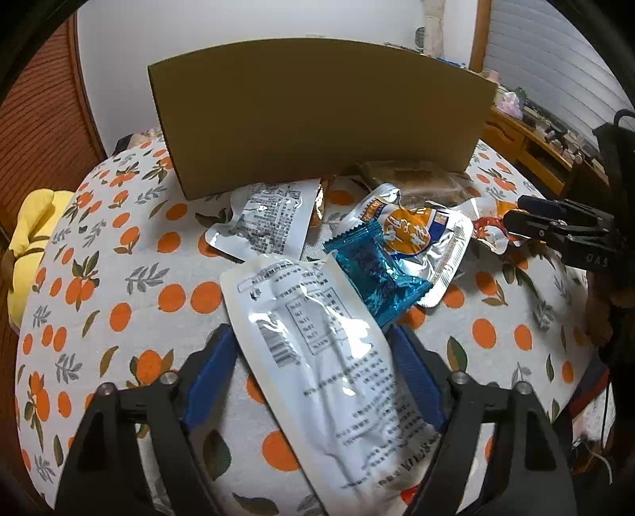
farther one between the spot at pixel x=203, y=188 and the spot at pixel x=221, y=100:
The spot at pixel x=203, y=188
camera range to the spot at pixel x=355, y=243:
13.9 cm
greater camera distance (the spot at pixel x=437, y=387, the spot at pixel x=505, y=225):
The spot at pixel x=505, y=225
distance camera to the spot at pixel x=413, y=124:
17.5 cm
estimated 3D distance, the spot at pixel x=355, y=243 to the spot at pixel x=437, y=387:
9.1 cm
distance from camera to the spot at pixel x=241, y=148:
16.2 cm
